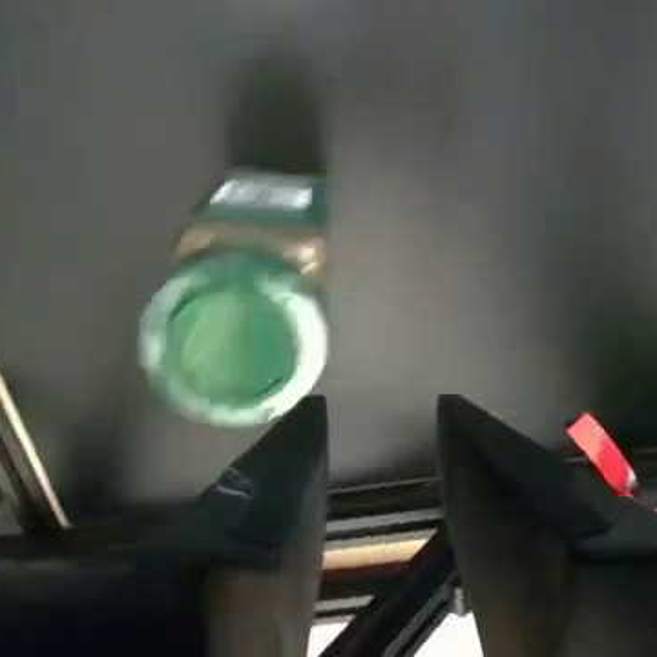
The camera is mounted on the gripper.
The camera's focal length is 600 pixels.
So if I just push forward from here, do I pass within 0.9 inches of the green-lid jar at (236, 327)? Format: JSON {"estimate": false}
How much further along its pointing direction must the tool tip go to reach the level of the green-lid jar at (236, 327) in inches? Format: JSON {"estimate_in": 1.3}
